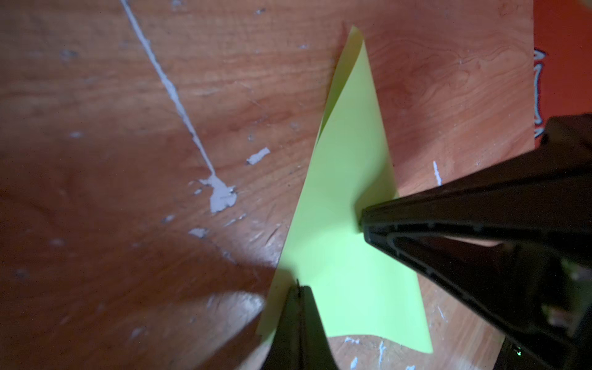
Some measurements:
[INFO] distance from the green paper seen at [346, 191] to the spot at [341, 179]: 0.007m.
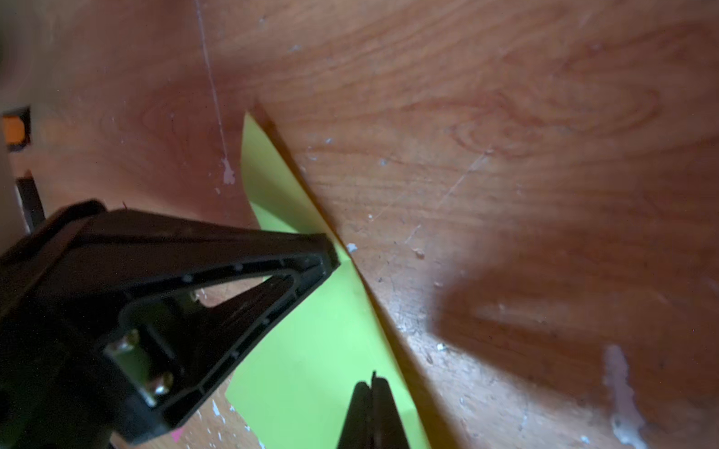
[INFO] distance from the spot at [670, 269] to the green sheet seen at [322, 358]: 0.129m.
